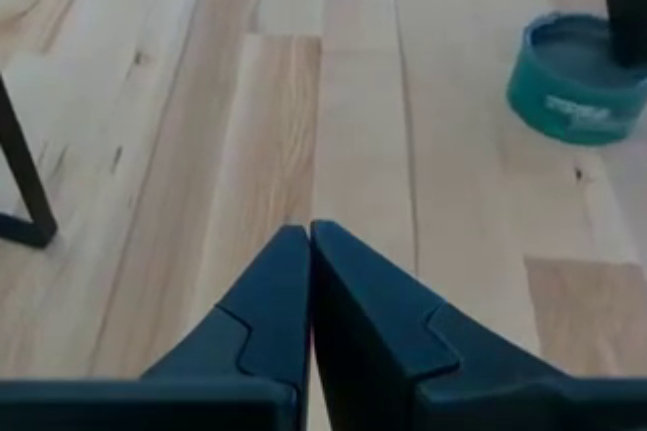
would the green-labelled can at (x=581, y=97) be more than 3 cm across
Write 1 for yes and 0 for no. 1
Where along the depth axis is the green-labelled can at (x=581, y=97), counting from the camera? I'd estimate 29.6 cm.
